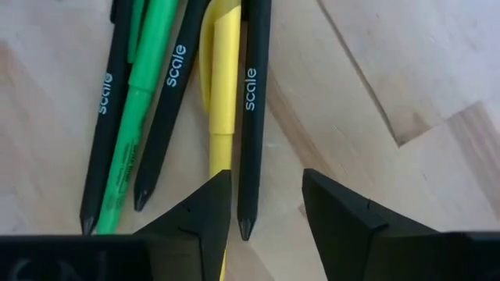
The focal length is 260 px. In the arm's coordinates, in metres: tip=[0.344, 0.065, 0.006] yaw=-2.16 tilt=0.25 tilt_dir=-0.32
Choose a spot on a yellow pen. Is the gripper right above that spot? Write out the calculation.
Yellow pen: pixel (219, 36)
Spot straight below the gripper: (272, 174)
Error right in the picture ≈ -0.024 m
Error up in the picture ≈ 0.062 m
Picture right, in the arm's axes = (cos(yaw), sin(yaw)) = (cos(-2.16), sin(-2.16)) = (-0.556, -0.831)
Picture up, in the arm's axes = (-sin(yaw), cos(yaw)) = (0.831, -0.556)
Move = error right * picture right + error up * picture up = -0.024 * (-0.556, -0.831) + 0.062 * (0.831, -0.556) = (0.065, -0.015) m
Goal = tip + move = (0.344, 0.065) + (0.065, -0.015) = (0.409, 0.050) m
Length of the move = sqrt(0.065^2 + (-0.015)^2) = 0.067 m
Lined up (within 0.02 m)? 0.067 >= 0.02, so no
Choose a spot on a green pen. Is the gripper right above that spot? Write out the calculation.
Green pen: pixel (148, 53)
Spot straight below the gripper: (272, 174)
Error right in the picture ≈ -0.054 m
Error up in the picture ≈ 0.055 m
Picture right, in the arm's axes = (cos(yaw), sin(yaw)) = (cos(-2.16), sin(-2.16)) = (-0.556, -0.831)
Picture up, in the arm's axes = (-sin(yaw), cos(yaw)) = (0.831, -0.556)
Move = error right * picture right + error up * picture up = -0.054 * (-0.556, -0.831) + 0.055 * (0.831, -0.556) = (0.076, 0.014) m
Goal = tip + move = (0.344, 0.065) + (0.076, 0.014) = (0.420, 0.079) m
Length of the move = sqrt(0.076^2 + 0.014^2) = 0.077 m
Lined up (within 0.02 m)? 0.077 >= 0.02, so no
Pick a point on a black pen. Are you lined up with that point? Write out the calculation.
Black pen: pixel (188, 38)
Spot straight below the gripper: (272, 174)
Error right in the picture ≈ -0.037 m
Error up in the picture ≈ 0.062 m
Picture right, in the arm's axes = (cos(yaw), sin(yaw)) = (cos(-2.16), sin(-2.16)) = (-0.556, -0.831)
Picture up, in the arm's axes = (-sin(yaw), cos(yaw)) = (0.831, -0.556)
Move = error right * picture right + error up * picture up = -0.037 * (-0.556, -0.831) + 0.062 * (0.831, -0.556) = (0.072, -0.004) m
Goal = tip + move = (0.344, 0.065) + (0.072, -0.004) = (0.416, 0.061) m
Length of the move = sqrt(0.072^2 + (-0.004)^2) = 0.072 m
Lined up (within 0.02 m)? 0.072 >= 0.02, so no
